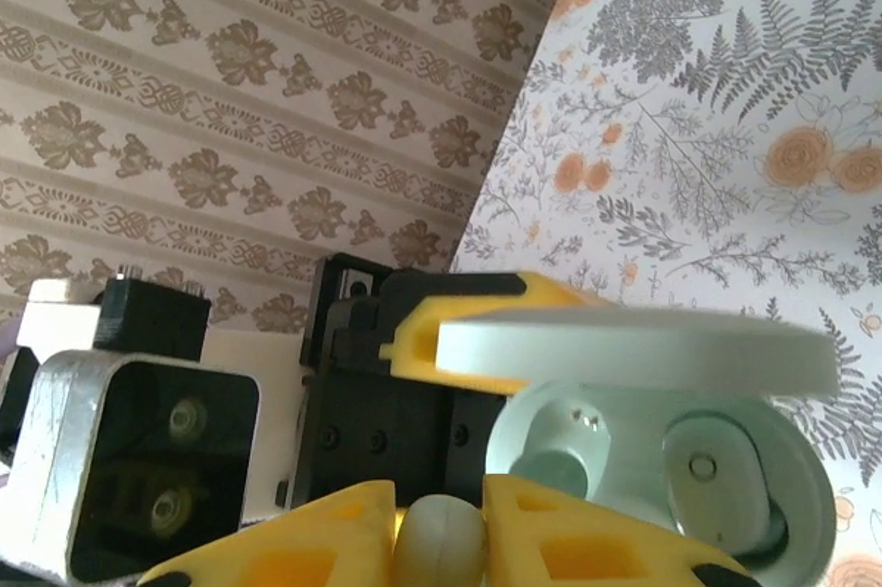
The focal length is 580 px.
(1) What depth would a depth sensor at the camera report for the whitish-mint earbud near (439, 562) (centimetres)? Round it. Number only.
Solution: 8
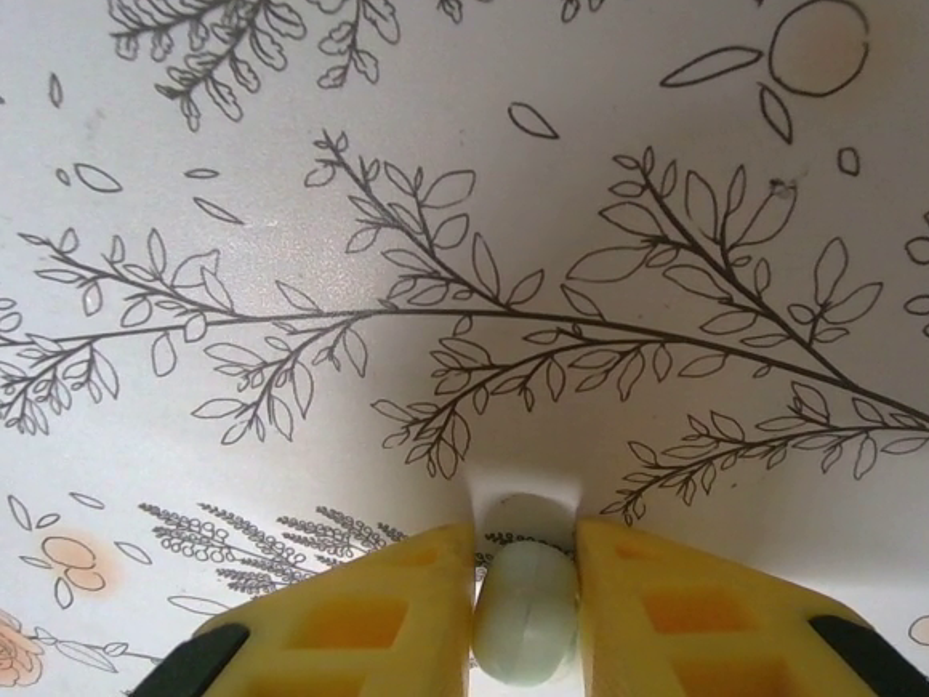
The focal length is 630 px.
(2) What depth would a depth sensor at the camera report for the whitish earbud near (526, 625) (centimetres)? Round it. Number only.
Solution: 8
